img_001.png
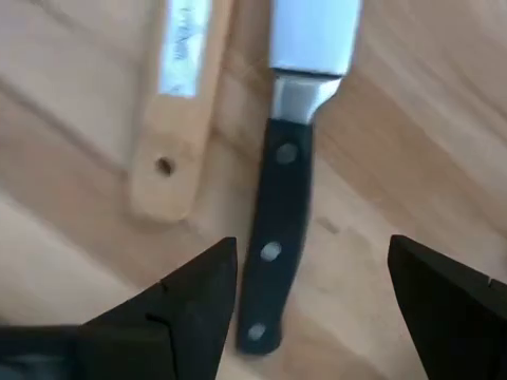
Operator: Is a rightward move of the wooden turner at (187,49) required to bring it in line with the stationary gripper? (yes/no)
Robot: yes
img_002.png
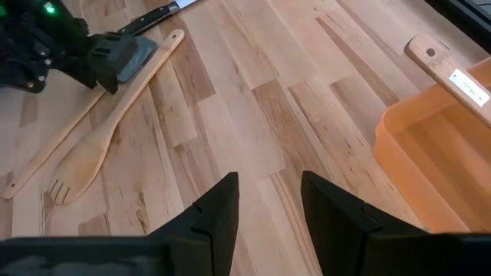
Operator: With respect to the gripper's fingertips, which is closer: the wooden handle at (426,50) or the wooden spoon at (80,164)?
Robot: wooden handle
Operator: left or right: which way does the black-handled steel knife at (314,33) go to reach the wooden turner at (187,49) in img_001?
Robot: left
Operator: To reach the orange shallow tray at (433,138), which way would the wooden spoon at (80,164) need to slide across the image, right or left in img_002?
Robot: right
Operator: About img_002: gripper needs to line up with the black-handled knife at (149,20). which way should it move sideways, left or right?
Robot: left
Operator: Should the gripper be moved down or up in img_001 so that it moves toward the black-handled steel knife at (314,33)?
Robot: up
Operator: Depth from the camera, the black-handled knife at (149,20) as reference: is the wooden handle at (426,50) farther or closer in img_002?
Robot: closer
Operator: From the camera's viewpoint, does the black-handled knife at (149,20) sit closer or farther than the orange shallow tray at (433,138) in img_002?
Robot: farther
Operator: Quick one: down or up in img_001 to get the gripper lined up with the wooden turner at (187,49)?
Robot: up
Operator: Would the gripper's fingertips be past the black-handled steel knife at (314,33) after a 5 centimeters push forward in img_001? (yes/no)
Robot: yes
